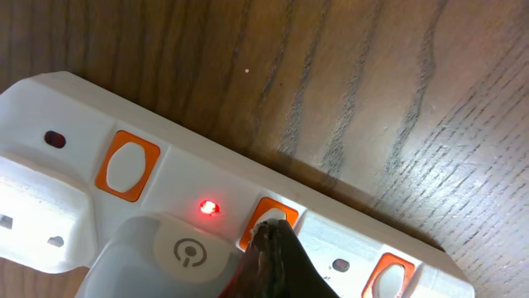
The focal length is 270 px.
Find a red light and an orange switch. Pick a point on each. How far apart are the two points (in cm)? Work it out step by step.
Red light: at (210, 208), depth ~ 9.4 cm
Orange switch: at (133, 153), depth ~ 8.9 cm
Offset in the image plane ~ 3.1 cm
Depth offset = 9.4 - 8.9 = 0.5 cm
Total distance = sqrt(offset in the image plane**2 + depth offset**2) = sqrt(3.1**2 + 0.5**2) = 3.1 cm
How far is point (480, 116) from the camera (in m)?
0.098
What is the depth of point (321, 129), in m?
0.103
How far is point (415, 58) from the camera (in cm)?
9.1
